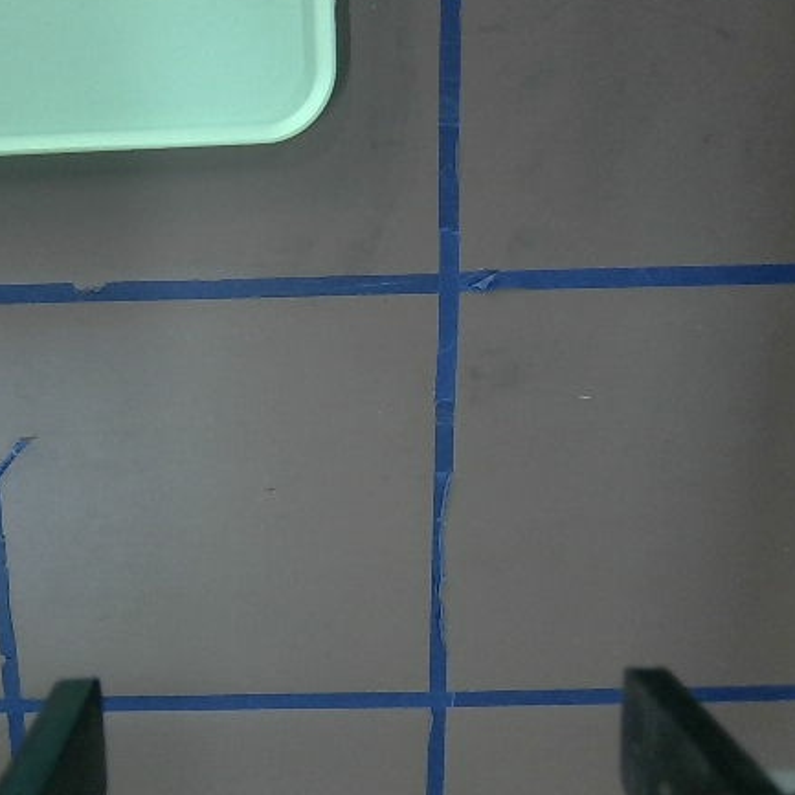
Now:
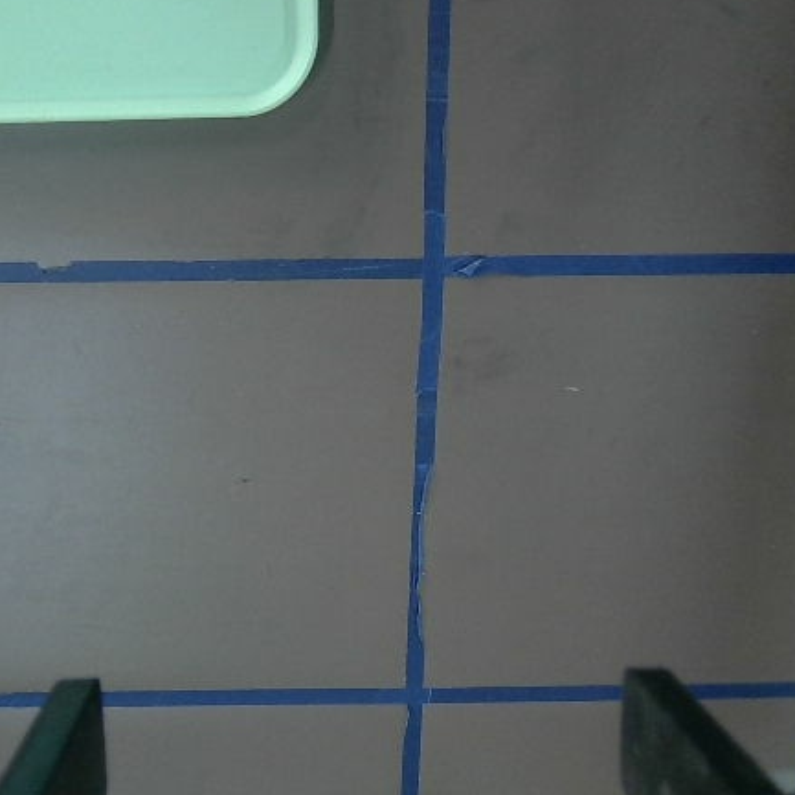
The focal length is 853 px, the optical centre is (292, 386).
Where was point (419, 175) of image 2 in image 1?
[433, 195]
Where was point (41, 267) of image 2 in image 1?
[77, 287]
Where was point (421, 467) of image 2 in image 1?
[440, 474]
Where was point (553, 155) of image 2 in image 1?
[561, 174]
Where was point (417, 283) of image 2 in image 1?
[434, 298]
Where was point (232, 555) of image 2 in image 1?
[259, 562]
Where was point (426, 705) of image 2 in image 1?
[450, 709]
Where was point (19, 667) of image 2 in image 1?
[55, 672]
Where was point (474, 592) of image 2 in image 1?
[494, 596]
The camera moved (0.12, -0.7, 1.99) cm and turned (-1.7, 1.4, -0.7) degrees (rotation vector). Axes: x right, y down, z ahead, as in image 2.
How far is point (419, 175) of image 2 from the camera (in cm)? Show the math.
Match in image 1: (433, 195)
Lens distortion: small
With the camera's turn undone = (433, 195) rotated by (1.7, -1.4, 0.7) degrees = (415, 171)
Shift in x = 415 - 419 = -4 px, too small to triangulate
Estimated depth ~ 39.8 cm
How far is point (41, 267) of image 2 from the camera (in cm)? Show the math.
Match in image 1: (77, 287)
Lens distortion: small
With the camera's turn undone = (77, 287) rotated by (1.7, -1.4, 0.7) degrees = (55, 258)
Shift in x = 55 - 41 = 14 px
Pixels from centre = 55 - 292 = -237 px
Depth = (focal length * move right - pixels from centre * move ahead) / shift = (853 * 0.12 - (-237) * 1.99) / 14 = (102.36 - (-471.63)) / 14 = 573.99 / 14 = 41.0 cm
